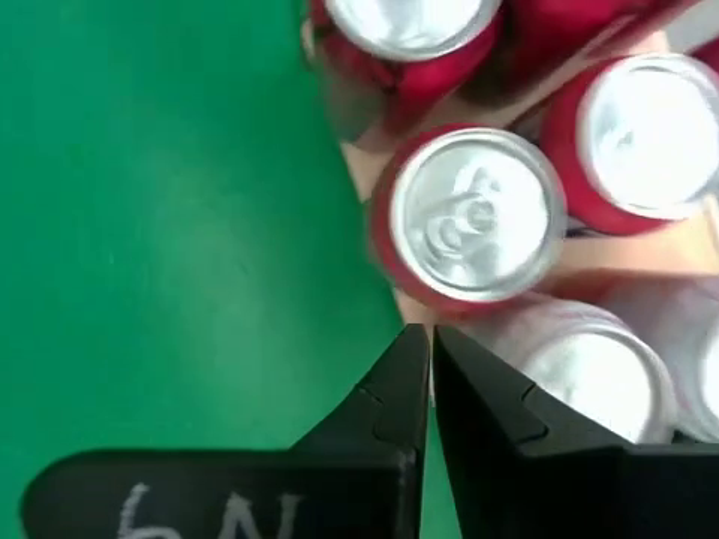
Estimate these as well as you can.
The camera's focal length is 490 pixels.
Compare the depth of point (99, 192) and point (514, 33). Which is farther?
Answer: Point (99, 192).
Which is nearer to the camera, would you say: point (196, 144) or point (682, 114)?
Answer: Point (682, 114).
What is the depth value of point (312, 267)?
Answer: 315 mm.
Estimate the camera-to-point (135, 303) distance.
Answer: 311 mm.
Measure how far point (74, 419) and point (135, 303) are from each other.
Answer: 82 mm.
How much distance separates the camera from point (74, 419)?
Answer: 312 mm.
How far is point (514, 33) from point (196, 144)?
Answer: 205 mm.
